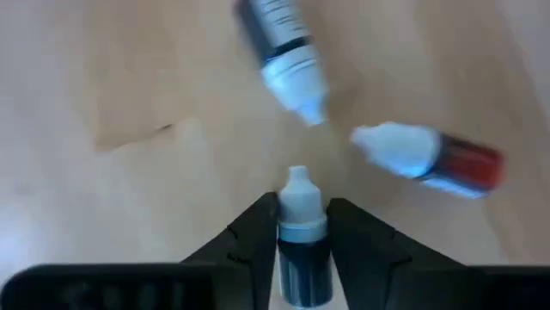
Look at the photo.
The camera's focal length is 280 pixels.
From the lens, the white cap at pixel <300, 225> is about 91 mm away.
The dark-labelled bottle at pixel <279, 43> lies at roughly 90 mm from the camera.
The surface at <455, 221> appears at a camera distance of 107 mm.
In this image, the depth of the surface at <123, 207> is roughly 111 mm.
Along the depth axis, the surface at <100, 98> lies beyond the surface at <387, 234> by 36 mm.
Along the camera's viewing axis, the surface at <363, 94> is 105 mm out.
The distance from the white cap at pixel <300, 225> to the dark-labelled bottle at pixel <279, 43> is 59 mm.
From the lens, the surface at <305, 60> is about 91 mm away.
